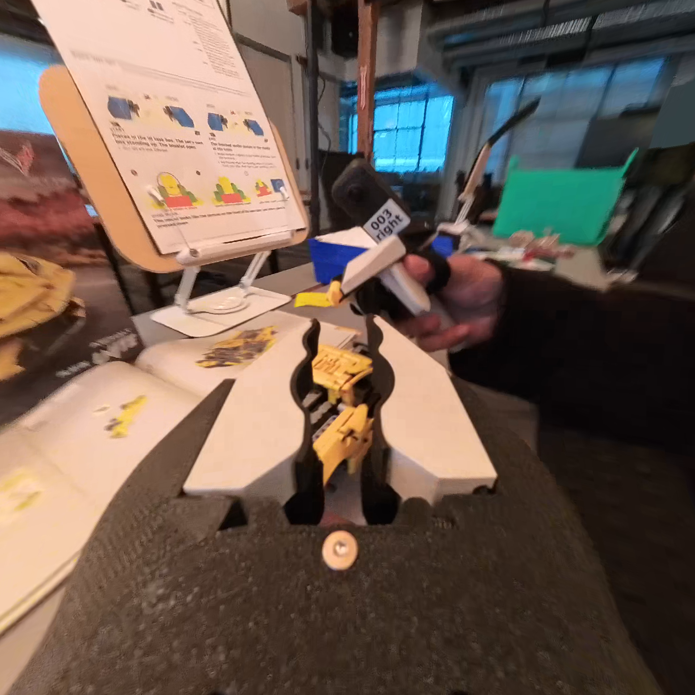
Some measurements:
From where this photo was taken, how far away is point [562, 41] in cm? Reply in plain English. About 418.0 cm from the camera.
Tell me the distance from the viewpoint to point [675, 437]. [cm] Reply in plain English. Approximately 24.3 cm.
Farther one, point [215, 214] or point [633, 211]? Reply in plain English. Farther: point [633, 211]
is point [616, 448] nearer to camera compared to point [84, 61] yes
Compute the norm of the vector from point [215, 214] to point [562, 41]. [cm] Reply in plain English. About 649.8 cm apart.
